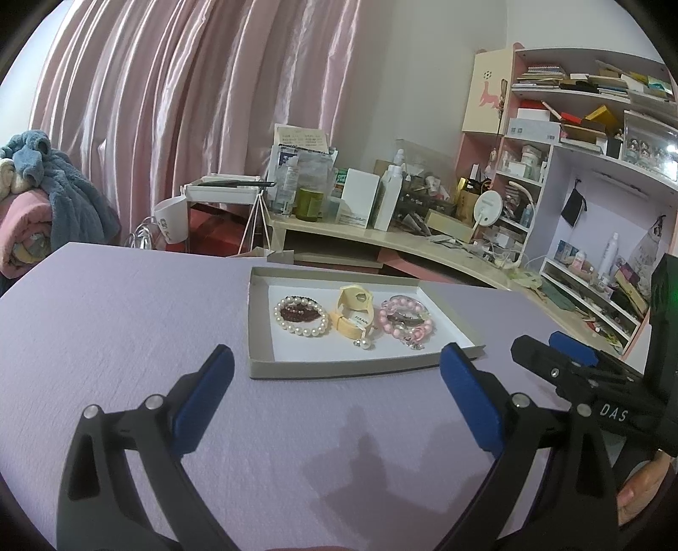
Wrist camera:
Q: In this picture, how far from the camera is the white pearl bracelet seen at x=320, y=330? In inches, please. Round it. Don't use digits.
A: twelve inches
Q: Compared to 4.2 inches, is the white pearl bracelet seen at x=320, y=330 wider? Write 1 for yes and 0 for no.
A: 0
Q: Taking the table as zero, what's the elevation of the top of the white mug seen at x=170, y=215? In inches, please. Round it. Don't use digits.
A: two inches
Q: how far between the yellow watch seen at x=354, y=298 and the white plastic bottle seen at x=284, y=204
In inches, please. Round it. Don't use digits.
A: nineteen inches
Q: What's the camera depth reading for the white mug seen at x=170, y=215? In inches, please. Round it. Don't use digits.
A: twenty-one inches
